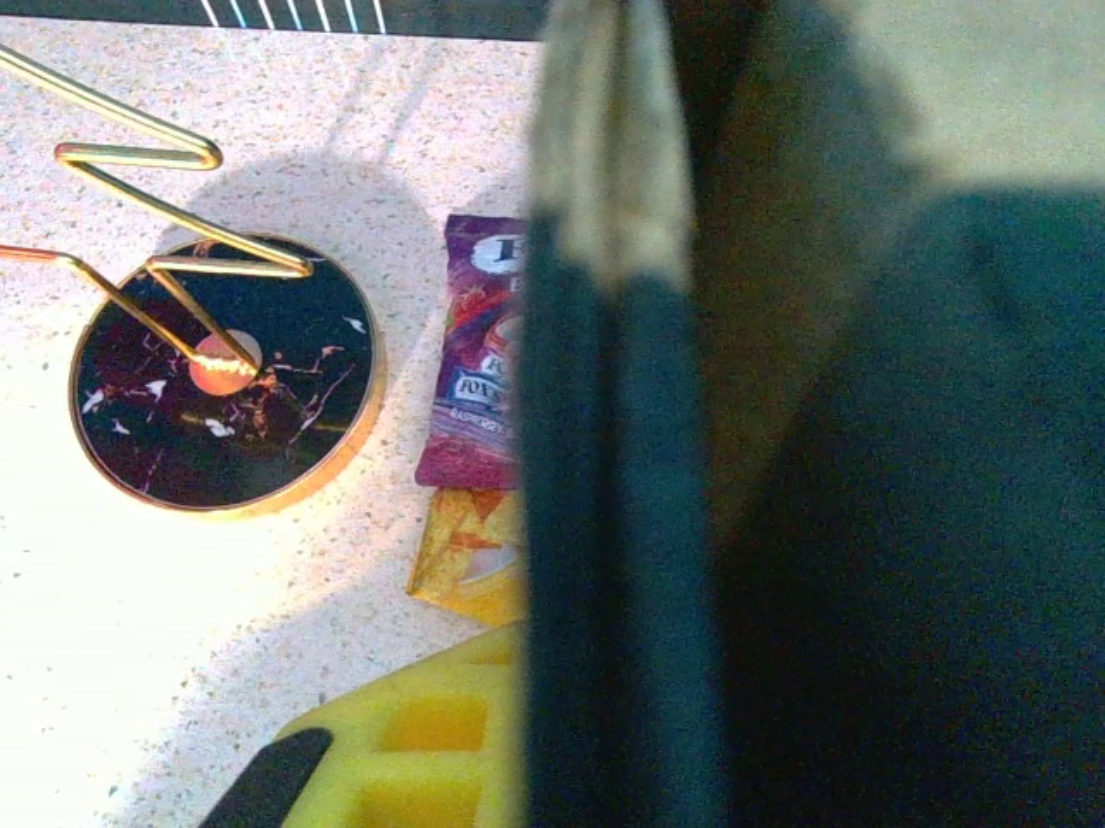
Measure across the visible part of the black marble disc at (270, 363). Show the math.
True span ≈ 15.1 cm
Endpoints: (85, 448), (371, 318)
Span in the image = √((371 - 85)² + (448 - 318)²) = 314 px
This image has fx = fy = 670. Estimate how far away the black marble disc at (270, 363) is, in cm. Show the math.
Depth = focal length · true span / span in the image = 670 · 15.1 / 314 = 32.2 cm
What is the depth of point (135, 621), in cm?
31.7
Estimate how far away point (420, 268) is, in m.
0.383
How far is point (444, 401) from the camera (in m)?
0.327
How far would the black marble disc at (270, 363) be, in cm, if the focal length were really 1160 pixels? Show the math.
Depth = focal length · true span / span in the image = 1160 · 15.1 / 314 = 55.8 cm
